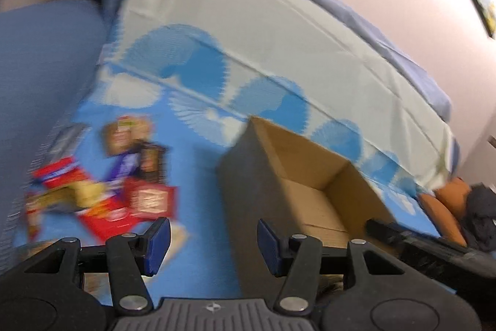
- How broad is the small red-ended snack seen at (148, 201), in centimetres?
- Best guess: 5.0 centimetres.
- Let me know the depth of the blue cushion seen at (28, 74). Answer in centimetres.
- I'd say 21.9 centimetres.
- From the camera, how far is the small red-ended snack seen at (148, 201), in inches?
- Somewhere near 13.5 inches.
